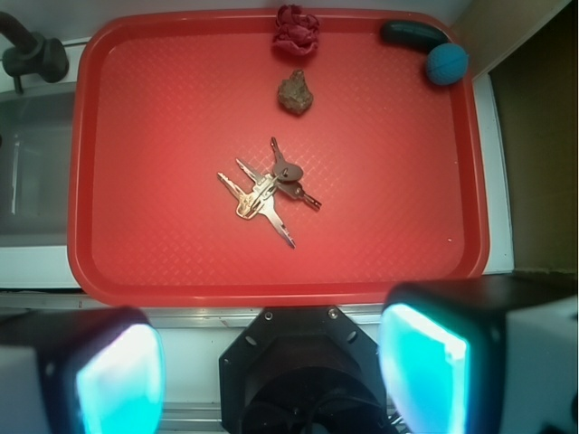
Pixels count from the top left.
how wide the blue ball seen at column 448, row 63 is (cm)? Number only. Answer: 4.0
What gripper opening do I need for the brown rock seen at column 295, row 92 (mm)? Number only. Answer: 30
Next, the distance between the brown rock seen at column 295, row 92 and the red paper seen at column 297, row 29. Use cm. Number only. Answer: 6.4
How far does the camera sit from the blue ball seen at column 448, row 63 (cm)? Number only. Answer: 28.0
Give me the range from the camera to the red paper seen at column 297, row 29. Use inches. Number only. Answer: 11.1
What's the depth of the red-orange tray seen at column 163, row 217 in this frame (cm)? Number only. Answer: 29.7
